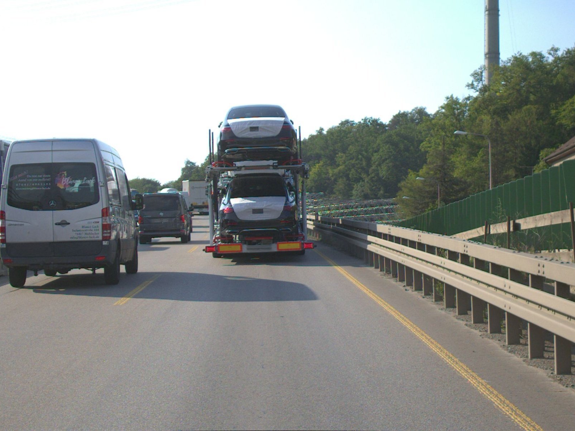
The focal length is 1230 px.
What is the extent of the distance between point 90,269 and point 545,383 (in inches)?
513

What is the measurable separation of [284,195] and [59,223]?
27.7ft

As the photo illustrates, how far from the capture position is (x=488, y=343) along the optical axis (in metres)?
12.7

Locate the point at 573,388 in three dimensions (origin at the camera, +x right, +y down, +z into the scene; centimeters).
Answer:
(228, 137, 984)

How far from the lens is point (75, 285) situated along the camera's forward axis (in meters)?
22.3

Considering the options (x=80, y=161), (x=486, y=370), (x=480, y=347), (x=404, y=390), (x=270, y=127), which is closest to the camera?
(x=404, y=390)

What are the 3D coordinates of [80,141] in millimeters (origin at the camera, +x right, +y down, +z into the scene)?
(-3506, -1247, 20799)

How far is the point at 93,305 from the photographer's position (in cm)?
1764

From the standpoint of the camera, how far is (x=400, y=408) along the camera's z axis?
8.89 meters

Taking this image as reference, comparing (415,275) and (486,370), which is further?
(415,275)

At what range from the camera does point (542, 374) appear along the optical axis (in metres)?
10.6

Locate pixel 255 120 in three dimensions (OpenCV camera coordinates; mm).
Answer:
(-732, -2144, 27985)

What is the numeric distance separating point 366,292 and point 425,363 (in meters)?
8.04

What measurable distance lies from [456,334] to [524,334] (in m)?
1.33

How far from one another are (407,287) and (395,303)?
286cm

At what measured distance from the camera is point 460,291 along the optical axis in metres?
16.2

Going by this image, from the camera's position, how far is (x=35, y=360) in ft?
38.1

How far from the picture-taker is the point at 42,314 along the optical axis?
16.3 meters

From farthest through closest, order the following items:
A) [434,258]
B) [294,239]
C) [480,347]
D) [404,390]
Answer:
[294,239] → [434,258] → [480,347] → [404,390]

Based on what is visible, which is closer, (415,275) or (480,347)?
(480,347)

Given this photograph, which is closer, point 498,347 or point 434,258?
point 498,347

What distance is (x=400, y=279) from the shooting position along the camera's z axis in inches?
864

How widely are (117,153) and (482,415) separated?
1448 centimetres
